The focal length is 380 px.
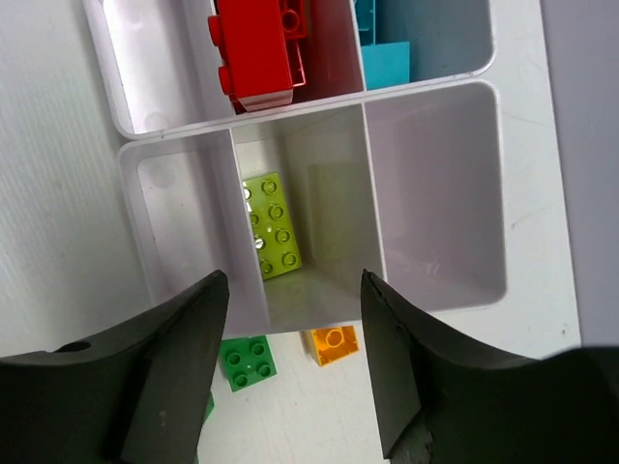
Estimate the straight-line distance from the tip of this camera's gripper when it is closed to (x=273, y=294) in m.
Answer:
0.07

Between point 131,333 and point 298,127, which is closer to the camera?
point 131,333

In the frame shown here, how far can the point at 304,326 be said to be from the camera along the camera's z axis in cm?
17.3

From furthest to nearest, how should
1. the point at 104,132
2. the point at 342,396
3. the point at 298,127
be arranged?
the point at 342,396, the point at 104,132, the point at 298,127

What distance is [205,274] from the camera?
0.25 meters

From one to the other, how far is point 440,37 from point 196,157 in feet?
0.50

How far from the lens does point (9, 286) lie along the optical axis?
0.705 ft

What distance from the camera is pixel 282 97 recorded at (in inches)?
5.36

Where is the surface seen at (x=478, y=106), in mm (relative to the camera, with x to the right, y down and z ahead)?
(68, -53, 153)

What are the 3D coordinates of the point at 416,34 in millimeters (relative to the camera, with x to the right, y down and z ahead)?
(51, -98, 181)

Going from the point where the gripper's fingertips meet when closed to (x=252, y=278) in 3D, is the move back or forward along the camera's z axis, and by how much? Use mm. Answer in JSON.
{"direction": "forward", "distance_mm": 30}

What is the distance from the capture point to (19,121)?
208 millimetres

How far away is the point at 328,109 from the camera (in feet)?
0.50

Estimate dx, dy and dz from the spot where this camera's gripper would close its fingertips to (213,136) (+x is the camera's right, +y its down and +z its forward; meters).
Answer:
(-0.037, -0.062, 0.020)

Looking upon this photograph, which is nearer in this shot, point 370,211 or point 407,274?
point 370,211

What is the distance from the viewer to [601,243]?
33.9 centimetres

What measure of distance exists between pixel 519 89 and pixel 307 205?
22.7 centimetres

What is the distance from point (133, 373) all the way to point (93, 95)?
8.11 inches

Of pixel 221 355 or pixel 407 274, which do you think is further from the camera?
pixel 221 355

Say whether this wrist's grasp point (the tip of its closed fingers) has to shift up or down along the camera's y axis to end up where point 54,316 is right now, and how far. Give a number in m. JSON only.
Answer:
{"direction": "down", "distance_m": 0.031}

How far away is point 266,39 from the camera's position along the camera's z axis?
12.0 cm

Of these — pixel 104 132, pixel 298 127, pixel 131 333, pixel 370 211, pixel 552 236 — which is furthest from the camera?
pixel 552 236

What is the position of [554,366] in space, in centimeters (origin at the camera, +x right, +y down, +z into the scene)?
(2.4, 1.3, 3.7)

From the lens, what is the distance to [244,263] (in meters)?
0.19

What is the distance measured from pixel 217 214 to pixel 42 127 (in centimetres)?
10.8

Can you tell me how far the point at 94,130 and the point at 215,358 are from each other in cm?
16.7

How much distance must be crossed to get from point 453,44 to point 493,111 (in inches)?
1.50
